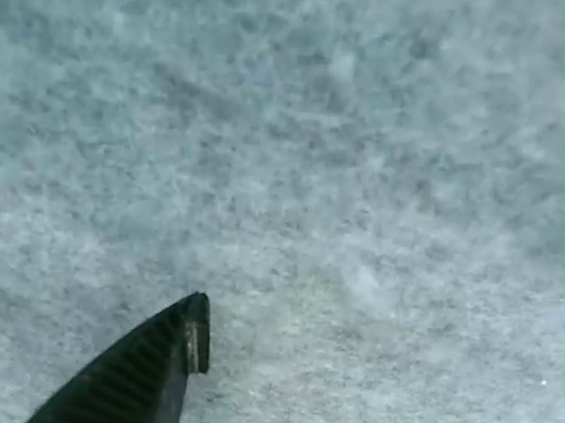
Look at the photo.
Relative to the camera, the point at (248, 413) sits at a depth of 6.2 inches.
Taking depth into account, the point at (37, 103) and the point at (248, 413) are 4.4 inches apart.
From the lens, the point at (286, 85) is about 3.8 inches away.
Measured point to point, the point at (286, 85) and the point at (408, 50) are 0.9 inches apart.
